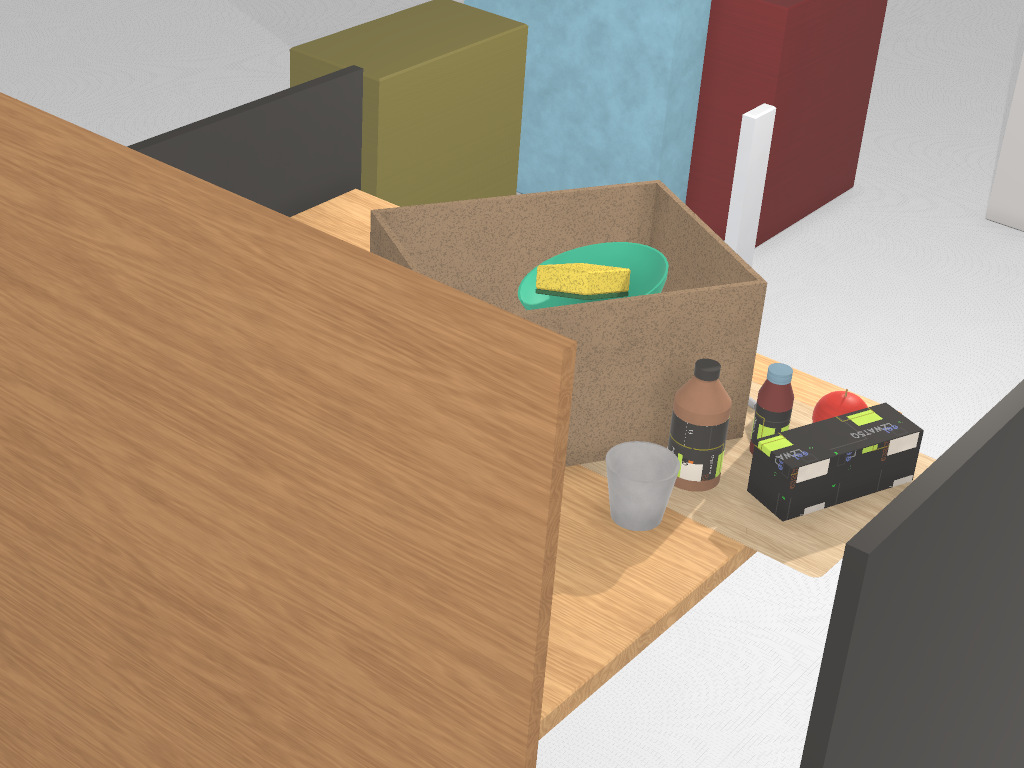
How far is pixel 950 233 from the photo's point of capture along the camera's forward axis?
4439 millimetres

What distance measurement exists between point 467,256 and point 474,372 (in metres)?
0.73

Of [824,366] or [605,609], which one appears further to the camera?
[824,366]

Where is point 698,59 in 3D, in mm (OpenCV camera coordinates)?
(453, -789, 4119)

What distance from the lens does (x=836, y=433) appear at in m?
2.01

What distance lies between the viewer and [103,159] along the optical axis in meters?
1.70

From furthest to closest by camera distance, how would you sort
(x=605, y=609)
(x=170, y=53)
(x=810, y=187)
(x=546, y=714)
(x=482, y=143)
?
(x=170, y=53)
(x=810, y=187)
(x=482, y=143)
(x=605, y=609)
(x=546, y=714)

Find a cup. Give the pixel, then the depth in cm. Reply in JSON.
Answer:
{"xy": [640, 483], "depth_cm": 189.5}

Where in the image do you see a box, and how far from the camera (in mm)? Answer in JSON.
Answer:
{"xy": [834, 461], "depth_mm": 1971}

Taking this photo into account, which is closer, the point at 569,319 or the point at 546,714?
the point at 546,714

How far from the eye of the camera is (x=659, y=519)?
1948 millimetres

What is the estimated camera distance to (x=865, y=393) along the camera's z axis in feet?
12.16

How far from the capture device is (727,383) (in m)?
2.07

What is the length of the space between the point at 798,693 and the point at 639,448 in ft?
3.41

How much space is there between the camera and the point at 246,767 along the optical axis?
77.69 inches

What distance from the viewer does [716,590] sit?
3072mm

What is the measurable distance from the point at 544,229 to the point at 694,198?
216.1 centimetres

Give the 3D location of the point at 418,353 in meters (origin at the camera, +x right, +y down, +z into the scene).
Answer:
(-0.084, -0.027, 1.519)

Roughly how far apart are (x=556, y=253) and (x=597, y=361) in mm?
300
